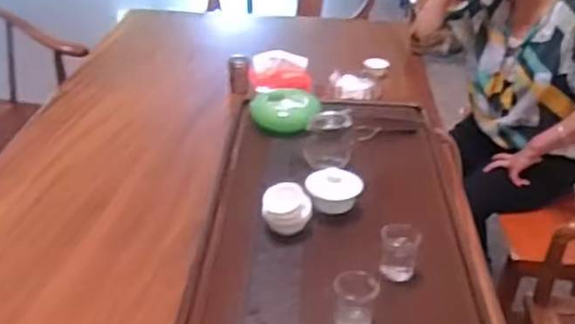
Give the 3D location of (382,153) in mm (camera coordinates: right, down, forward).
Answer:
(183, -16, 1250)

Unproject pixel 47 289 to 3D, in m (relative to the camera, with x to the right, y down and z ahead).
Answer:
(-0.360, 0.191, 1.010)

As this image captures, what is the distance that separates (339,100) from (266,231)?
0.517m

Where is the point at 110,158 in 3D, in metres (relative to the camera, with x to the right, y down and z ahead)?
(-0.348, -0.008, 1.314)

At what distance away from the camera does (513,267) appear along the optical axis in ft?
5.522

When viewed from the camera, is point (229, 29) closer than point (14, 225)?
No

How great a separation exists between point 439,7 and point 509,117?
34.7cm

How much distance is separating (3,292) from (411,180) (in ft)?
2.249

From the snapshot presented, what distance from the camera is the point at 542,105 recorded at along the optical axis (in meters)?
1.643

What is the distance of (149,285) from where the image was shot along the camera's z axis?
1.003 metres

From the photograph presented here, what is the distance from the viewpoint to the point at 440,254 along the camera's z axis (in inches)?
39.38

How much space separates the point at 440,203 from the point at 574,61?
0.693 meters

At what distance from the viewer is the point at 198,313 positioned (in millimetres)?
885

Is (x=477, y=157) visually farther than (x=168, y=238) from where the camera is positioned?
Yes

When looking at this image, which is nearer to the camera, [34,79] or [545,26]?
[545,26]

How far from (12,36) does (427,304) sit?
1.591 meters

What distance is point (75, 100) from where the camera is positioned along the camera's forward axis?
151.7cm

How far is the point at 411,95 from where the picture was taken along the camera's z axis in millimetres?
1537

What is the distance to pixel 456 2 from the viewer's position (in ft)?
5.941

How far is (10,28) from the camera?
199.3 cm

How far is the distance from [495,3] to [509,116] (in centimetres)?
31.3

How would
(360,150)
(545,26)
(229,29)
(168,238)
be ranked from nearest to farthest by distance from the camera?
1. (168,238)
2. (360,150)
3. (545,26)
4. (229,29)

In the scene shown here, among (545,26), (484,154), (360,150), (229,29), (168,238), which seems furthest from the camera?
(229,29)
